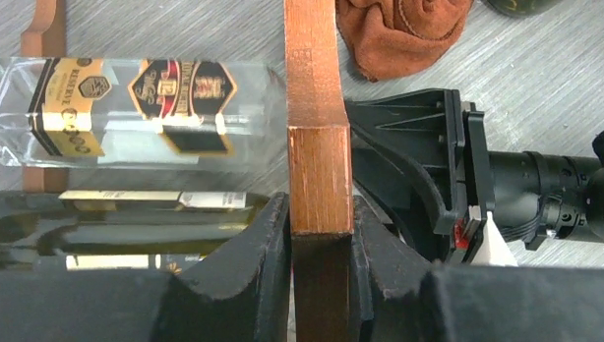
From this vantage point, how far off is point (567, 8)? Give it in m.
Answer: It's roughly 0.356 m from the lens.
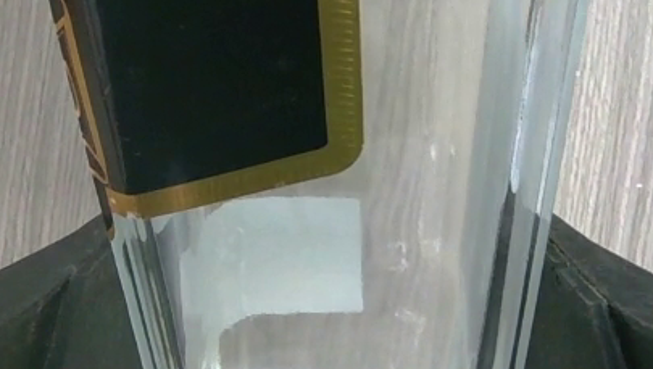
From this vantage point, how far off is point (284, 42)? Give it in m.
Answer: It's roughly 0.074 m from the lens.
